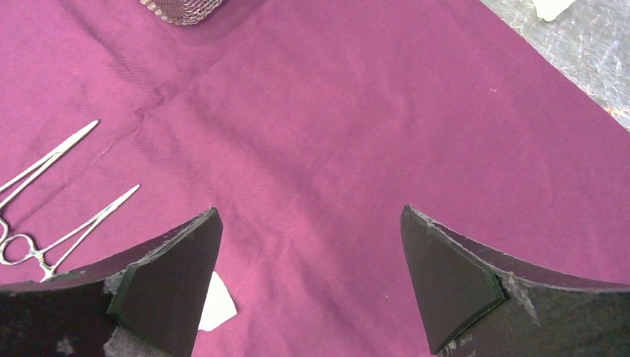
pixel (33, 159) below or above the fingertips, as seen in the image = above
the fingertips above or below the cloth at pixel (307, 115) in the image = below
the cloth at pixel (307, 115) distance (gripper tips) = 16.5 cm
